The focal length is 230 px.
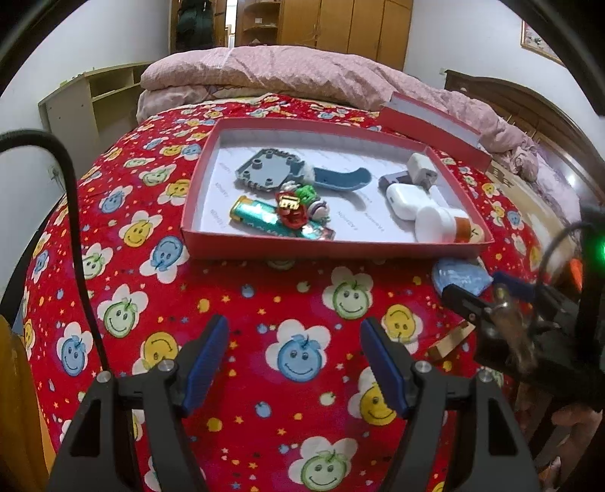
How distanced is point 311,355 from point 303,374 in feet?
0.043

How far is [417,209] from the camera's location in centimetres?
19.2

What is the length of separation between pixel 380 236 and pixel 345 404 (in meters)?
0.137

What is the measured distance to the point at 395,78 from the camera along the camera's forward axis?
24.51 inches

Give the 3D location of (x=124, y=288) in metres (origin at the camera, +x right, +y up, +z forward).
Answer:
(-0.123, -0.022, 0.136)

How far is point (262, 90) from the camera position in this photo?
1.953ft

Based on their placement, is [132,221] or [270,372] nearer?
[270,372]

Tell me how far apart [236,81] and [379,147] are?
1.930 feet

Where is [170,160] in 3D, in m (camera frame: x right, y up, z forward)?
(-0.146, 0.117, 0.231)

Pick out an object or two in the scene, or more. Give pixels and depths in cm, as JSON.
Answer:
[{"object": "green foil-wrapped stick", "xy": [278, 223], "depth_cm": 16.9}, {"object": "red smiley-flower bedspread", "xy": [242, 303], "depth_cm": 14.5}, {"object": "small toy figures", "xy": [301, 206], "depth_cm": 16.4}, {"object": "red tray", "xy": [329, 248], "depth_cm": 14.8}]

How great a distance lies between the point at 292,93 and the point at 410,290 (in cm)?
72.6

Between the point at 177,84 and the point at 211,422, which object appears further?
the point at 177,84

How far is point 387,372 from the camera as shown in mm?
78

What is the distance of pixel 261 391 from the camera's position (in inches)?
4.54

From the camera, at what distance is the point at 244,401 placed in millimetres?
111

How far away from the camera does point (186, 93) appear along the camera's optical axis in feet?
1.834

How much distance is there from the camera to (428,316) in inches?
6.07

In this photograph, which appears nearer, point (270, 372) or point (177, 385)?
point (177, 385)
